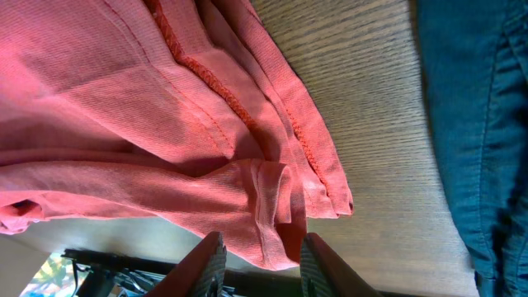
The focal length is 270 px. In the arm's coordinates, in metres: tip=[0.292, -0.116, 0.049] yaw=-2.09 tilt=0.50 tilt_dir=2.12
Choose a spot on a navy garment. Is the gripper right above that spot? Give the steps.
Navy garment: pixel (472, 30)
Spot straight below the gripper: (279, 178)
Error right in the image ≈ 0.047 m
Error up in the image ≈ 0.059 m
Image right, in the arm's axes = (cos(yaw), sin(yaw)) = (cos(-2.09), sin(-2.09)) = (-0.496, -0.868)
Image up, in the arm's axes = (-sin(yaw), cos(yaw)) = (0.868, -0.496)
Move = error right · image right + error up · image up = 0.047 · (-0.496, -0.868) + 0.059 · (0.868, -0.496) = (0.028, -0.070) m
Goal = tip + move = (0.292, -0.116) + (0.028, -0.070) = (0.320, -0.186) m
Length of the move = √(0.028² + (-0.070)²) = 0.075 m
Lined up (within 0.02 m)? 0.075 ≥ 0.02, so no
